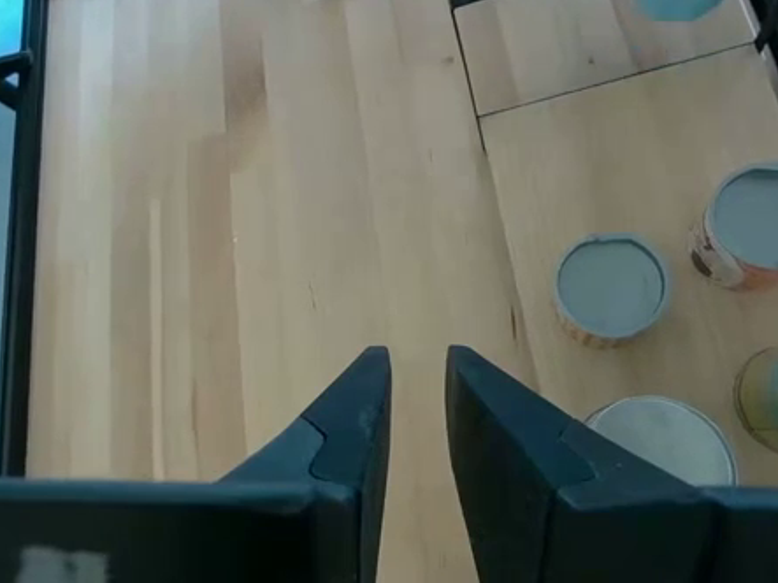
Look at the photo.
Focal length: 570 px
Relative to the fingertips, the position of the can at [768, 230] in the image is higher.
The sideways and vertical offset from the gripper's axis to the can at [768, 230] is 21.7cm right and 3.0cm down.
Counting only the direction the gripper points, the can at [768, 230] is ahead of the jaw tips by 20.8cm.
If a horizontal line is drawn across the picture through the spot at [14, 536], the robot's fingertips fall above it.
